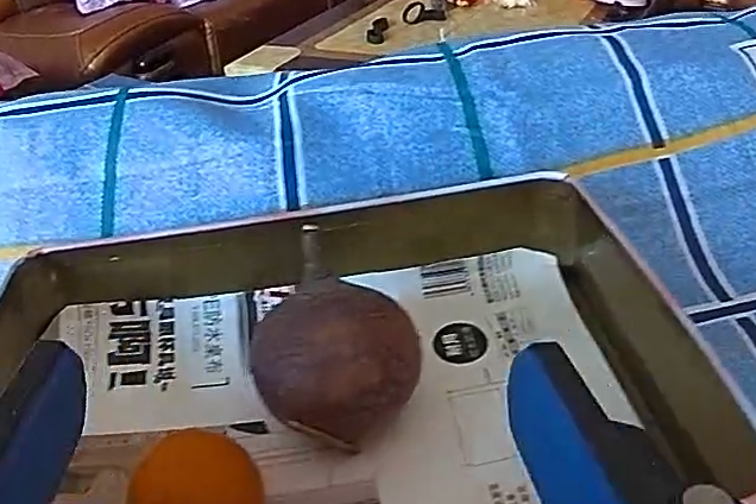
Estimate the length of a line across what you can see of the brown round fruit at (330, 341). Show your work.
True size ≈ 4.8 cm
Endpoints: (268, 311), (417, 383)
Apparent size = √((417 − 268)² + (383 − 311)²) = 165 px
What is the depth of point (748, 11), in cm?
32.7
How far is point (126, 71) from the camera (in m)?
1.933
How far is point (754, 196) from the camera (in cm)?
26.0
